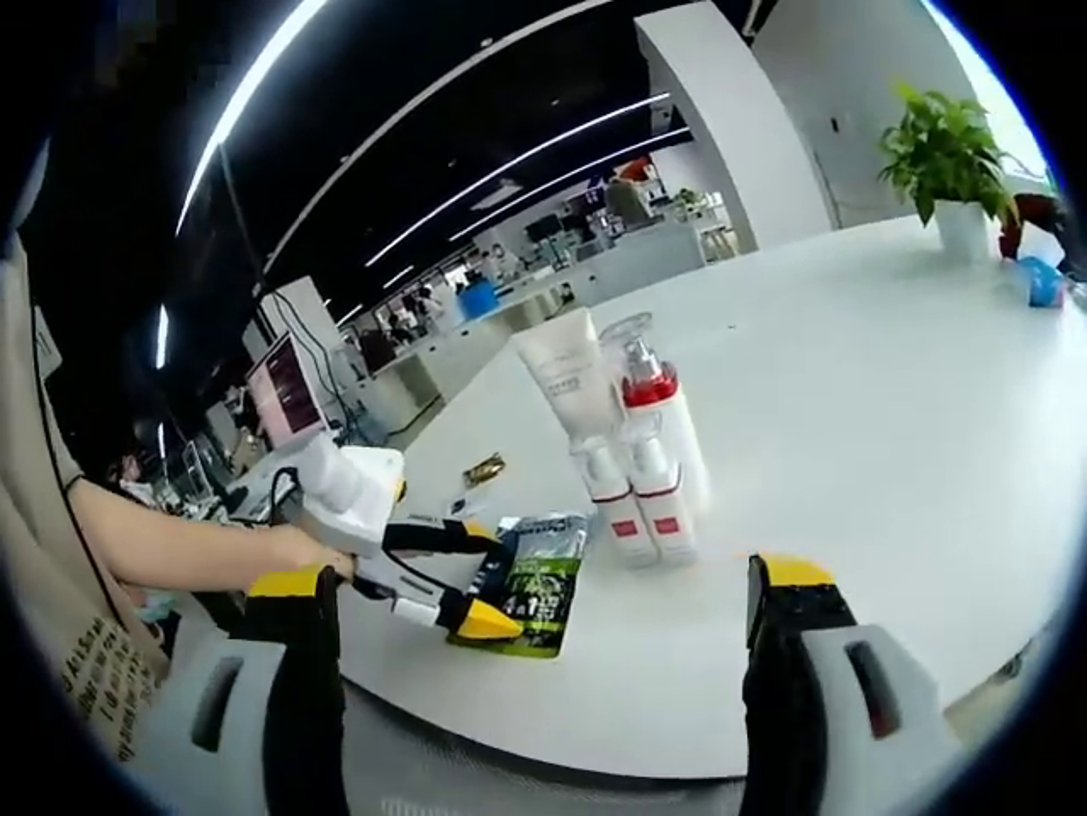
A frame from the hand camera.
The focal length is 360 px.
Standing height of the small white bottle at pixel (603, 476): 11.8 cm
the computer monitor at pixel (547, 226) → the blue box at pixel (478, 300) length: 274.7 cm
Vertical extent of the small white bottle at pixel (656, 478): 11.9 cm
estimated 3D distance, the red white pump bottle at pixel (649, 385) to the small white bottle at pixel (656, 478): 6.0 cm
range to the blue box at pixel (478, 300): 292.9 cm
